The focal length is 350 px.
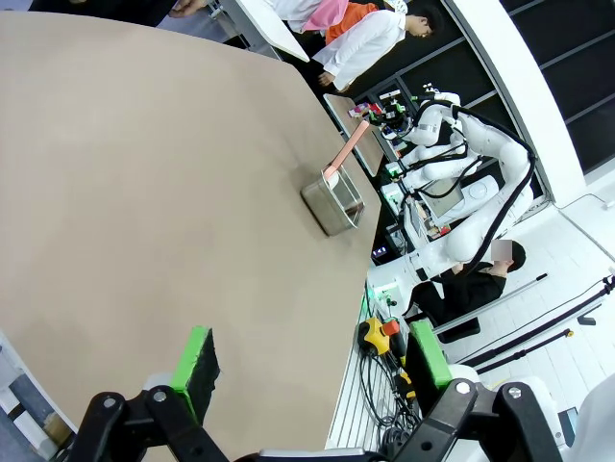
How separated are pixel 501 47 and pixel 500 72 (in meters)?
0.340

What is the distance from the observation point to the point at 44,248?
198mm

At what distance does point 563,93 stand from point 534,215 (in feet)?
5.615

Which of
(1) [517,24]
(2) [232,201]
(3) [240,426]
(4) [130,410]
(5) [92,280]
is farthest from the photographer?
(1) [517,24]

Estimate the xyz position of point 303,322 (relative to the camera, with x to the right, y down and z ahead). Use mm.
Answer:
(-4, 111, 442)

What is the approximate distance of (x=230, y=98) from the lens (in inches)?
22.45

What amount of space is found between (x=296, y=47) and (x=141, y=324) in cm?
153.9

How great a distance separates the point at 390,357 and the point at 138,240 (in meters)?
0.887

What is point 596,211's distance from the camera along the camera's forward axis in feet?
10.693

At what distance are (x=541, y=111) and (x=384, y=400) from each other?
443.6 cm

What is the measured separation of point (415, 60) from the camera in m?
3.994

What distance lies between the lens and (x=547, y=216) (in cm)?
390.5

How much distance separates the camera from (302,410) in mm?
353

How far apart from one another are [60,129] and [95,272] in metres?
0.136

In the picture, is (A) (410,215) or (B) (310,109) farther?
(A) (410,215)

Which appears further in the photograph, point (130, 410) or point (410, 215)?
point (410, 215)

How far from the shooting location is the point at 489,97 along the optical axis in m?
3.882

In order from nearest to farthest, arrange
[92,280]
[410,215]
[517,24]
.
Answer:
[92,280] → [410,215] → [517,24]

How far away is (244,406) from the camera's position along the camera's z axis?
0.290 metres

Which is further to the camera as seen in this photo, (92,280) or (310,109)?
(310,109)

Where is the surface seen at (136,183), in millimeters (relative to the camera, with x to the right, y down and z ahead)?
(-162, -51, 305)

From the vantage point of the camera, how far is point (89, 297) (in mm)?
215

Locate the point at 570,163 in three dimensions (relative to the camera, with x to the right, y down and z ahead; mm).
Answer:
(3549, -991, 3665)
